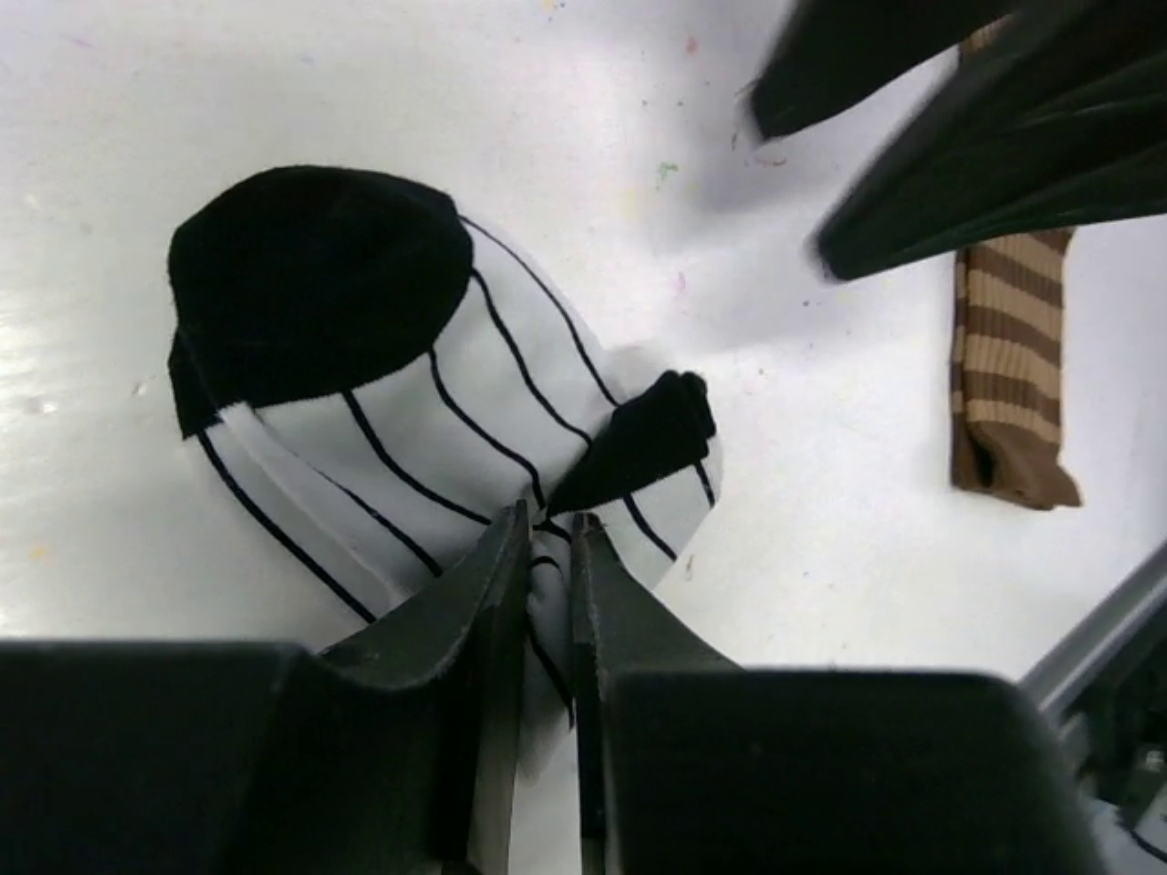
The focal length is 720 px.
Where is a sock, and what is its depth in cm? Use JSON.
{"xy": [387, 381], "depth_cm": 13.8}
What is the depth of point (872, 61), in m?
0.144
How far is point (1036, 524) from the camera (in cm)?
30.2
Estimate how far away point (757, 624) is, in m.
0.207
